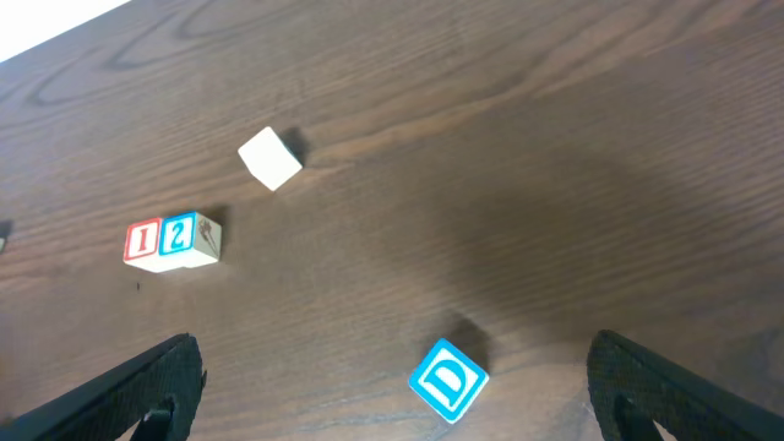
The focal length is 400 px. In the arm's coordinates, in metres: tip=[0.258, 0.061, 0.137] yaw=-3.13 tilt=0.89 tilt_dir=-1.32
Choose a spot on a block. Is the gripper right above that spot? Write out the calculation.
Block: at (447, 380)
Where the gripper would land: (456, 382)
Error right in the picture ≈ -0.004 m
Error up in the picture ≈ 0.001 m
Picture right, in the arm's axes = (cos(yaw), sin(yaw)) = (cos(-3.13), sin(-3.13)) = (-1.000, -0.012)
Picture up, in the arm's axes = (-sin(yaw), cos(yaw)) = (0.012, -1.000)
Move = error right * picture right + error up * picture up = -0.004 * (-1.000, -0.012) + 0.001 * (0.012, -1.000) = (0.004, -0.001) m
Target = tip + move = (0.258, 0.061) + (0.004, -0.001) = (0.262, 0.060) m
Length of the move = sqrt(0.004^2 + (-0.001)^2) = 0.004 m
Lined up (within 0.02 m)? 0.004 < 0.02, so yes
